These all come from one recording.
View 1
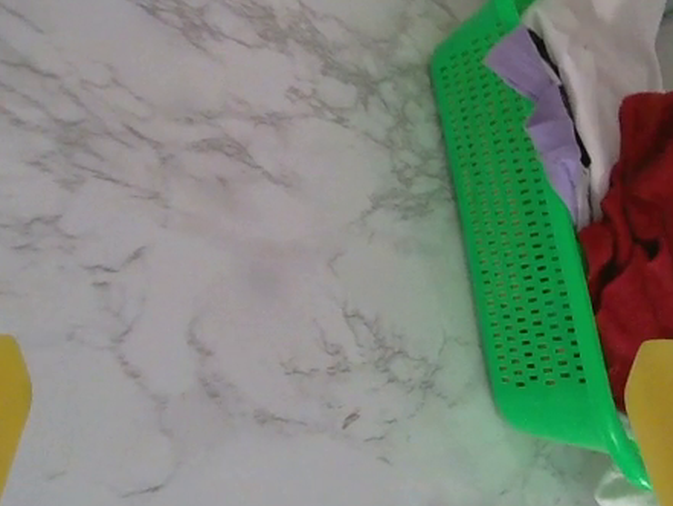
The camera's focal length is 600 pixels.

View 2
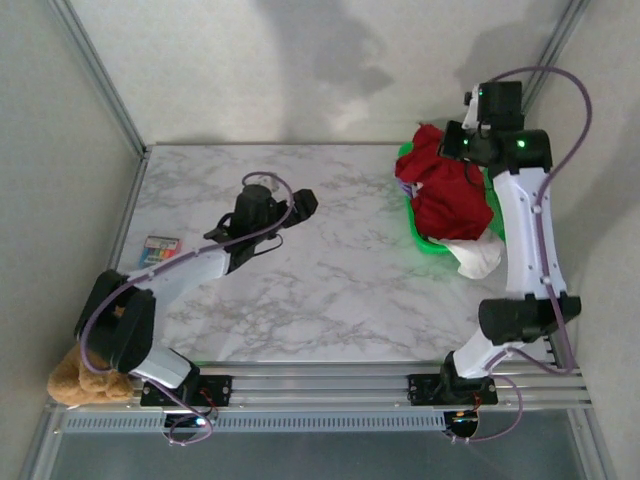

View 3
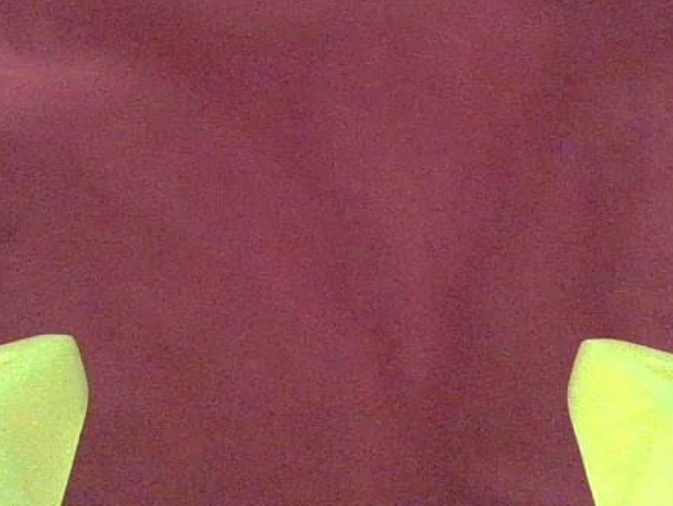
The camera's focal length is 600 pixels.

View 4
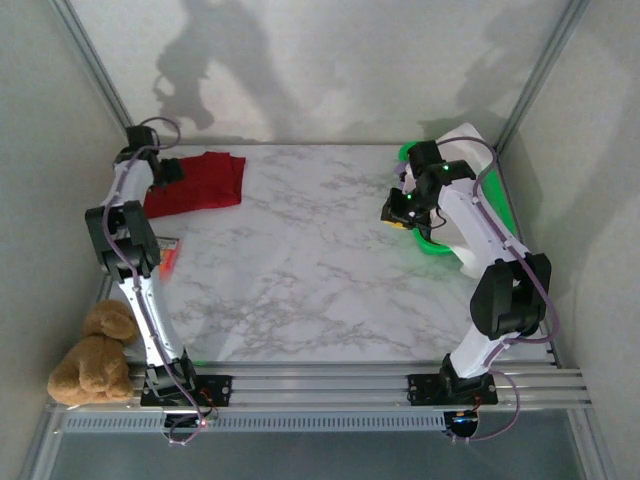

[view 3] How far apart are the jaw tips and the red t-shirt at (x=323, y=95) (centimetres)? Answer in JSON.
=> {"answer_cm": 9.2}
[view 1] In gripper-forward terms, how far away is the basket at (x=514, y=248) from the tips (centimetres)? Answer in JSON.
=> {"answer_cm": 25.5}
